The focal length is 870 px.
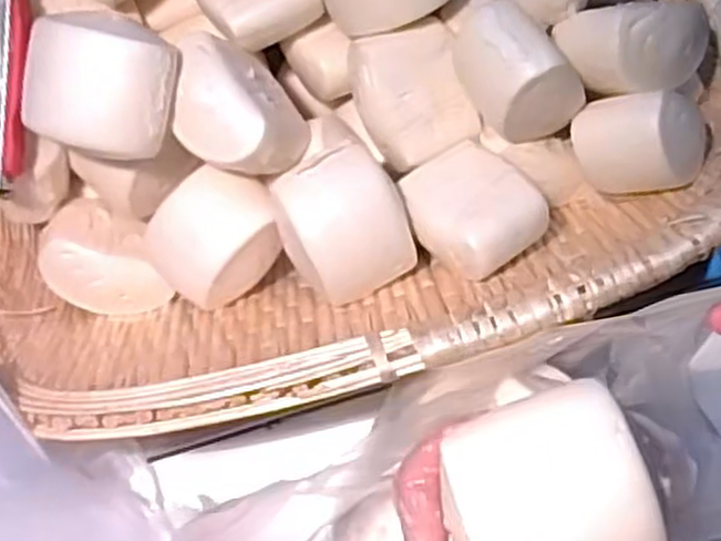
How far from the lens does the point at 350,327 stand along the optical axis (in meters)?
0.507

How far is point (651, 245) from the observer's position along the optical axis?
1.556ft

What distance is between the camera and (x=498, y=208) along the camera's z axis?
0.486m

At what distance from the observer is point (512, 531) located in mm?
297

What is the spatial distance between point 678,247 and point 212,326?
11.16 inches

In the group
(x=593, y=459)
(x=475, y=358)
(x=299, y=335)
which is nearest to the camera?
(x=593, y=459)

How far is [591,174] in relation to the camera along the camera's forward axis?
504 mm

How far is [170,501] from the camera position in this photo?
57.8cm

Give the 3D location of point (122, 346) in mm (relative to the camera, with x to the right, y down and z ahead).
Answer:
(-142, 46, 553)

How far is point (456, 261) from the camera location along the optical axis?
50.3cm

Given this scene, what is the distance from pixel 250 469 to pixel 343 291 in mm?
152

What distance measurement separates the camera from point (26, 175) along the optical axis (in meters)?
0.541

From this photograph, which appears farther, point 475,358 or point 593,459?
point 475,358

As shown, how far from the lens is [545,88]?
0.475 m

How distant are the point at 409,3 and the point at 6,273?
0.313 metres

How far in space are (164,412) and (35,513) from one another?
0.095 m

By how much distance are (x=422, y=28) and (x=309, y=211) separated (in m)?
0.136

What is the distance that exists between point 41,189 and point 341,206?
0.621ft

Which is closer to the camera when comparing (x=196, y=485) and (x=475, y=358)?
(x=475, y=358)

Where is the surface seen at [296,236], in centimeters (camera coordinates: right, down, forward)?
(-3.4, -1.9, 49.4)

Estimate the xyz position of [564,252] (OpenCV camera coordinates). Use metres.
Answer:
(0.124, -0.011, 0.511)

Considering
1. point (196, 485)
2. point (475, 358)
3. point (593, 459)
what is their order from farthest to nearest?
point (196, 485) > point (475, 358) > point (593, 459)

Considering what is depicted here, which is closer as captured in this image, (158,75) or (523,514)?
(523,514)
